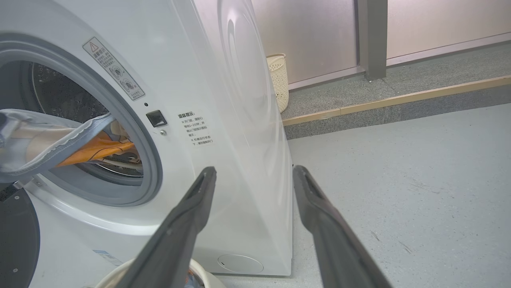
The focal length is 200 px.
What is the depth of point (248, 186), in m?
0.306
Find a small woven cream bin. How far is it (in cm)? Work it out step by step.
Location: (276, 60)
Edge pixels: (275, 54), (281, 112)
Apparent span = sqrt((281 - 275)^2 + (112 - 54)^2) = 58 px
Actual span ≈ 27.4 cm
Distance from the camera = focal length * actual span / apparent span = 200 * 27.4 / 58 = 94.5 cm
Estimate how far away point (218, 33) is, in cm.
26.7
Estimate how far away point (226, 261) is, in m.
0.465
